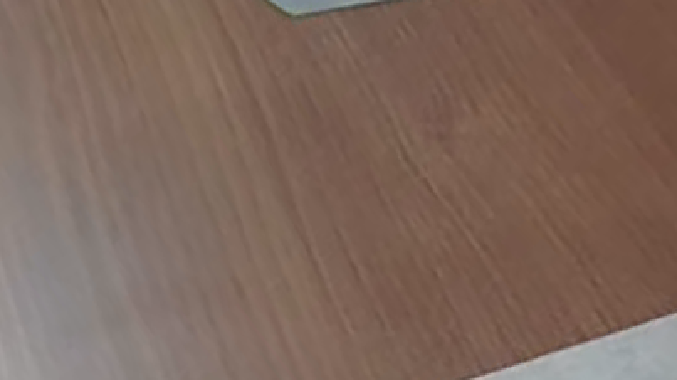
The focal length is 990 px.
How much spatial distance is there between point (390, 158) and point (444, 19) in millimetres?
61

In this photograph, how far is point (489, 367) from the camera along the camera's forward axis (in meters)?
0.252

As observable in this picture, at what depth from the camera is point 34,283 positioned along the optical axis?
0.249m

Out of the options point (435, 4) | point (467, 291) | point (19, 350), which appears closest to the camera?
point (19, 350)

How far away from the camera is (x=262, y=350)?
0.247 m

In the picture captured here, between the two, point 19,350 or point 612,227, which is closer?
point 19,350

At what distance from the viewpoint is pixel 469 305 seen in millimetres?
262

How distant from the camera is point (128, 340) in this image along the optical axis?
0.797 ft

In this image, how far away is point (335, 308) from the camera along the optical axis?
257 mm

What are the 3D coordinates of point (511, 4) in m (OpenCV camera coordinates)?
(0.055, -0.060, 0.329)

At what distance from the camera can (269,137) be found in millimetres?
287

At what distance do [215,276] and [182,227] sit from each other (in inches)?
0.69

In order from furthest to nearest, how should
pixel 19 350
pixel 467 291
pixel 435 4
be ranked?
pixel 435 4, pixel 467 291, pixel 19 350

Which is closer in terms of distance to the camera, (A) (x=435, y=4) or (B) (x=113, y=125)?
(B) (x=113, y=125)

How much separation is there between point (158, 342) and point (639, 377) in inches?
4.71

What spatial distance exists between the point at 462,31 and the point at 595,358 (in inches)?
4.57

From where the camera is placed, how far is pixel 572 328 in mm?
261

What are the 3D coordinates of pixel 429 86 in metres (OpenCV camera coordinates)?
(0.027, -0.031, 0.305)

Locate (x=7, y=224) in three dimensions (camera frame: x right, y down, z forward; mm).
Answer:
(-89, 9, 258)

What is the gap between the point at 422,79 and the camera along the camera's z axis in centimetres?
30.6

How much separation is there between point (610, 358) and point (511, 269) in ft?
0.109

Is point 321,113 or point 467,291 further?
point 321,113

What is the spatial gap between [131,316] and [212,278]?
0.024m
